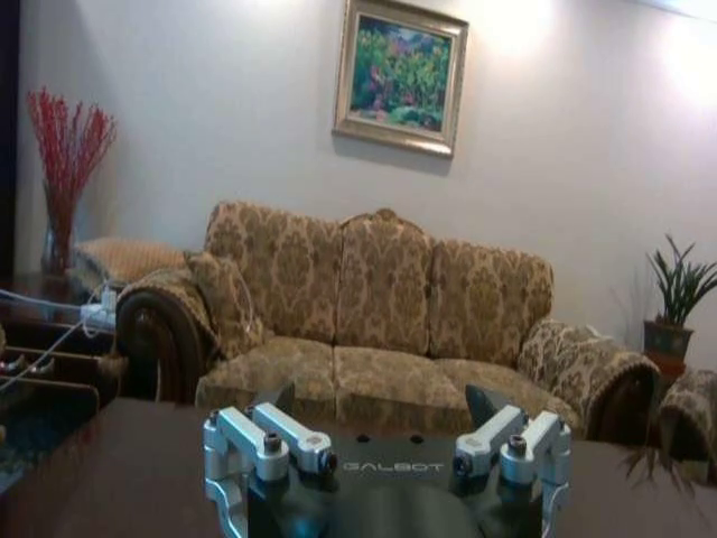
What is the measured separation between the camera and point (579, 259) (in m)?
2.468

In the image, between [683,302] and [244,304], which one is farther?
[683,302]

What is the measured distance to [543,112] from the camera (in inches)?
93.44

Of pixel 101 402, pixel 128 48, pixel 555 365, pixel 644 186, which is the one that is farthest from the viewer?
pixel 644 186

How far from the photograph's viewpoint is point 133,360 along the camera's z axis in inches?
53.95

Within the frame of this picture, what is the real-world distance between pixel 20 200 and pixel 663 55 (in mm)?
4107

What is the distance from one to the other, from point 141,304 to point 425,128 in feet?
5.705

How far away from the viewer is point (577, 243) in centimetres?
245.8

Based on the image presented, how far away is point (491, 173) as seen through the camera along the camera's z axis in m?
2.368

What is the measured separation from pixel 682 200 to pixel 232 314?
299.8cm

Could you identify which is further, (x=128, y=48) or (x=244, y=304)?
(x=128, y=48)

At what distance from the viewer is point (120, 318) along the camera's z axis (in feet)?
4.344

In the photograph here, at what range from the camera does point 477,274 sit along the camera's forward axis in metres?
2.073

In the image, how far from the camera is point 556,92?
2373 mm

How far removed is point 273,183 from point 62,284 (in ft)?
3.745

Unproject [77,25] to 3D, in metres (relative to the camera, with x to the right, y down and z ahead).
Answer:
(-1.644, -1.060, 2.065)

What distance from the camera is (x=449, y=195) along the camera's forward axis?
2352 millimetres

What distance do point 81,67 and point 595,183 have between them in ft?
10.653

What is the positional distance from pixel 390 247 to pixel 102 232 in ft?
5.526

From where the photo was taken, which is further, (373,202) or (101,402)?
(373,202)

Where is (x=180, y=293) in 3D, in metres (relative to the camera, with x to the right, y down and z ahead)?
(-0.707, 0.061, 1.393)

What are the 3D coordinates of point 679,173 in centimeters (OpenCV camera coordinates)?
(218.7, -51.3, 250.4)

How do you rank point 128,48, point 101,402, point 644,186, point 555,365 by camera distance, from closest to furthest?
point 101,402 < point 555,365 < point 128,48 < point 644,186
